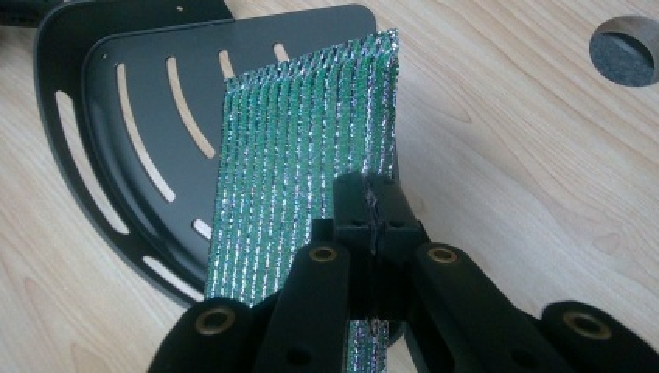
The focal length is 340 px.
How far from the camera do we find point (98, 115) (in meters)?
0.246

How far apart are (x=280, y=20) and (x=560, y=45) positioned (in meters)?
0.189

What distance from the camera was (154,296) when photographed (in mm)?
219

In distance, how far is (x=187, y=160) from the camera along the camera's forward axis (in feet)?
0.763

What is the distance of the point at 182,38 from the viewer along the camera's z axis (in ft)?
0.817

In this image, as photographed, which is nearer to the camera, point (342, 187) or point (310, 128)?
point (342, 187)

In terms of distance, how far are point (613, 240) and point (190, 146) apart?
27.0 centimetres

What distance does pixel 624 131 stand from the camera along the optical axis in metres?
0.205

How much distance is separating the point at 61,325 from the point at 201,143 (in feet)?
0.498

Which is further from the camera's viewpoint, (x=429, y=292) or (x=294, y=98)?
(x=294, y=98)

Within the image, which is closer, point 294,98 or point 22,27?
point 294,98

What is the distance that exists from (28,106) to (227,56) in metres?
0.160

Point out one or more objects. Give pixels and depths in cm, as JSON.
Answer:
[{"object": "cloth", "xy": [299, 187], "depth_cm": 13.5}, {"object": "tray", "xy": [140, 100], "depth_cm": 24.5}]

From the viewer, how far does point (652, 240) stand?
7.57 inches

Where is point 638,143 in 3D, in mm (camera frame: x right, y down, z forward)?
(187, -26, 203)

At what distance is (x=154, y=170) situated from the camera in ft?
0.768

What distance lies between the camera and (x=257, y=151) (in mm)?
152

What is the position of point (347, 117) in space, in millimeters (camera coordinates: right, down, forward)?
(7, -25, 123)
